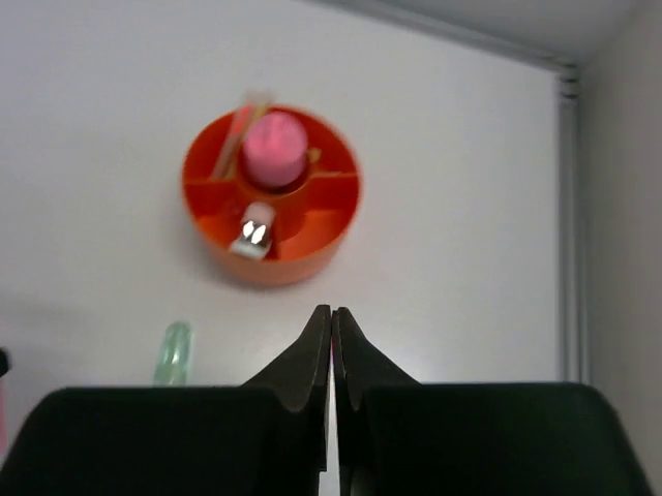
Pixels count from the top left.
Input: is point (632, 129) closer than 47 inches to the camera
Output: Yes
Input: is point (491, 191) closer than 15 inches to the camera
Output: No
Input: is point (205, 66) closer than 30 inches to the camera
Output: Yes
